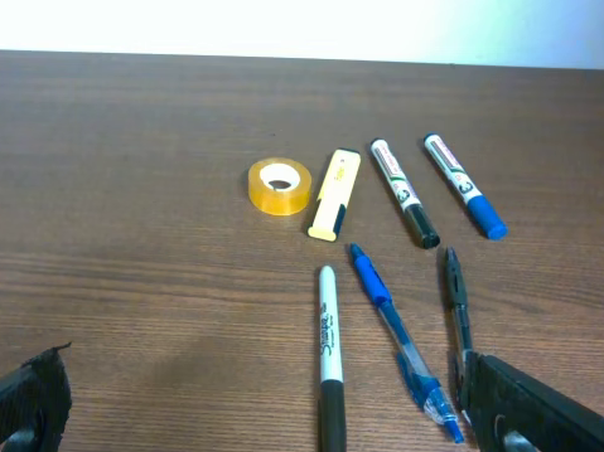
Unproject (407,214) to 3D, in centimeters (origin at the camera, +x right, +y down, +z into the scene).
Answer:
(8.4, -0.9, 33.7)

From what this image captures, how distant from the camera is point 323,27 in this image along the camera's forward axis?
553mm

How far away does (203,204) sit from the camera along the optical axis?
340mm

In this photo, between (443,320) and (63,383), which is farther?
(443,320)

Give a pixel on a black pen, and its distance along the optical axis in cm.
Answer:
(454,297), 28.3 cm

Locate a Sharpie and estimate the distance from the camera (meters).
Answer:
(329,354), 0.241 meters

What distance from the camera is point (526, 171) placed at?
0.411m

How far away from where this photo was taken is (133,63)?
533mm

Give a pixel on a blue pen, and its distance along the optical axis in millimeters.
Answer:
(400, 340), 258 millimeters

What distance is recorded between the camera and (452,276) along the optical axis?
295mm

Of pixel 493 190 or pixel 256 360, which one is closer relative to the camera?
pixel 256 360

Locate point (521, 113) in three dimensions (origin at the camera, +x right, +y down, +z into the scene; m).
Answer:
(0.256, -0.132, 0.497)

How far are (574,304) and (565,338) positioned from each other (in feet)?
0.109

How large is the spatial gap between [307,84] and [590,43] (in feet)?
1.310

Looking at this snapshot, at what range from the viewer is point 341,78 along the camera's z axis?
1.755ft

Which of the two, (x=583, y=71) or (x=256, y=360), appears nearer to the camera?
(x=256, y=360)

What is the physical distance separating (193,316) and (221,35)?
1.430 ft

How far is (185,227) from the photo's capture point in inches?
12.56

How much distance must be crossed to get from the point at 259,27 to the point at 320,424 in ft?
1.654

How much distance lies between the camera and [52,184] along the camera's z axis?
344 millimetres
